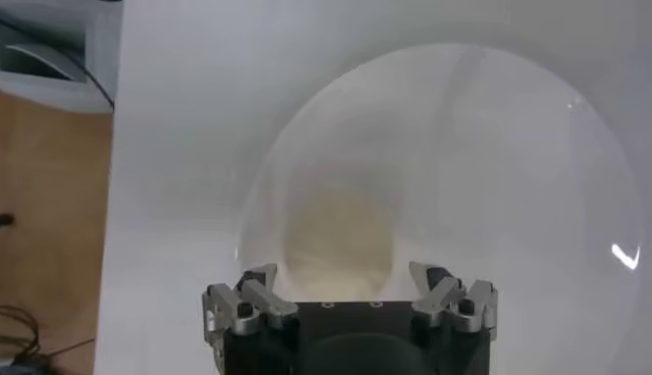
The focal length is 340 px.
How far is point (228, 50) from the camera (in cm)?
23.5
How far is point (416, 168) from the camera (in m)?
0.253
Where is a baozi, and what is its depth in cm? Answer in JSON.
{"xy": [338, 236], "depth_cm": 25.0}
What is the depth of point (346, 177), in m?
0.247
